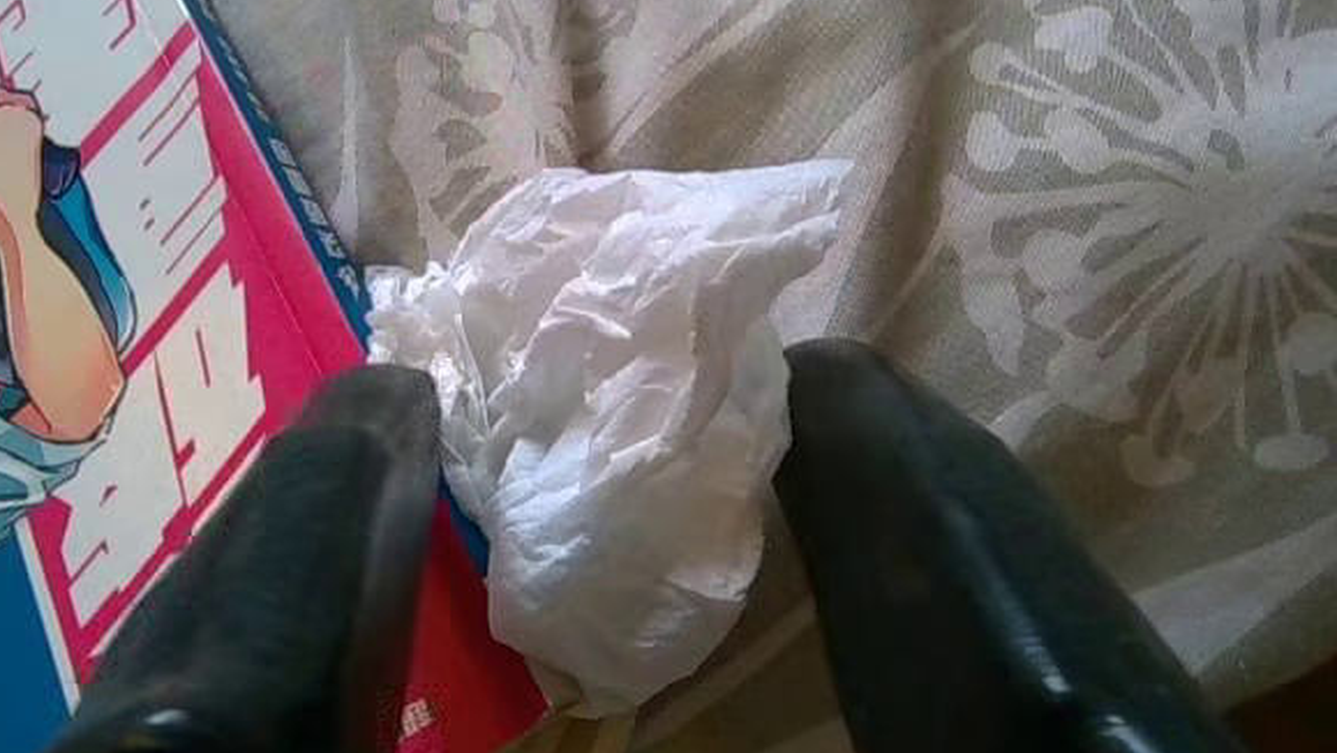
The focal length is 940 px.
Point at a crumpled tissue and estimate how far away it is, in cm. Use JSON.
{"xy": [613, 398], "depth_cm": 9.4}
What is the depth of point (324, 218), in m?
0.131
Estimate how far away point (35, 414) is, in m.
0.123
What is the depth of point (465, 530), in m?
0.107
